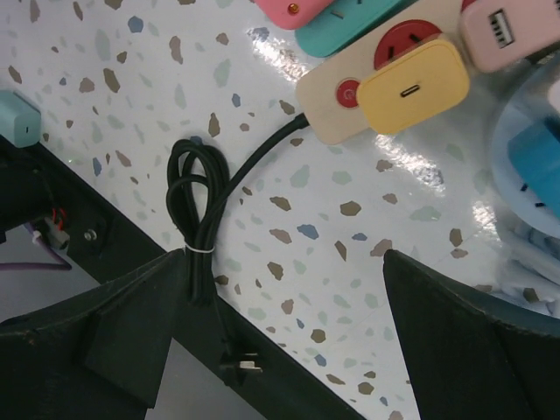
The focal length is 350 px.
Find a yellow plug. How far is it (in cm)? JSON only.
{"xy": [426, 82], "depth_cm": 13.8}
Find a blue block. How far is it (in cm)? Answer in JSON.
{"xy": [20, 118], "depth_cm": 34.3}
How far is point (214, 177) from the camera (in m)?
0.281
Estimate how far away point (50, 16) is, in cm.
29.7
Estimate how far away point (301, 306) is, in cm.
32.2
